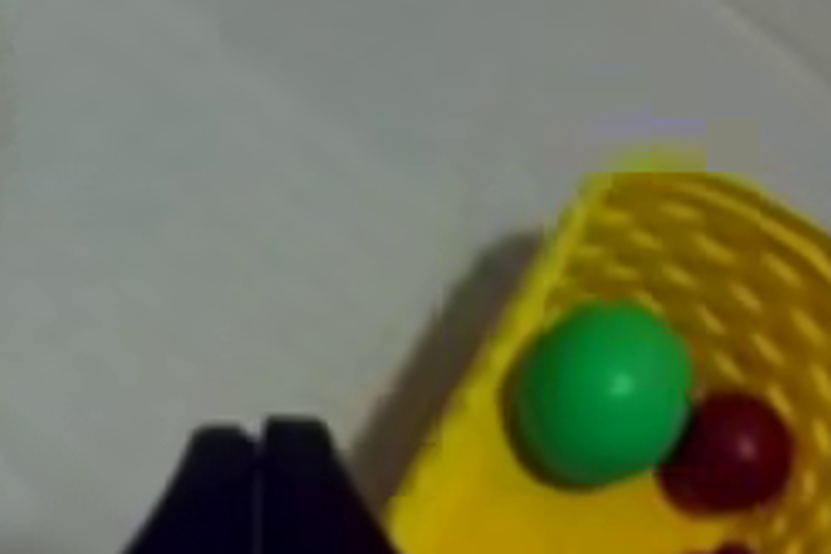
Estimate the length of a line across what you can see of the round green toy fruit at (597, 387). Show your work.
Actual size: about 6.5 cm
Endpoints: (597, 302), (597, 488)
Size in the image = 488 - 302 = 186 px
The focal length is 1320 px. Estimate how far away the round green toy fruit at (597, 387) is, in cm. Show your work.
Depth = focal length * actual size / size in the image = 1320 * 6.5 / 186 = 46.1 cm
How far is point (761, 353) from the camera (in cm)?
46.7
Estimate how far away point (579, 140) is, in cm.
53.9
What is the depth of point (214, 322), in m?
0.451
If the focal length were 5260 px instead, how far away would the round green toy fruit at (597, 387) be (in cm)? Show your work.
Depth = focal length * actual size / size in the image = 5260 * 6.5 / 186 = 183.8 cm
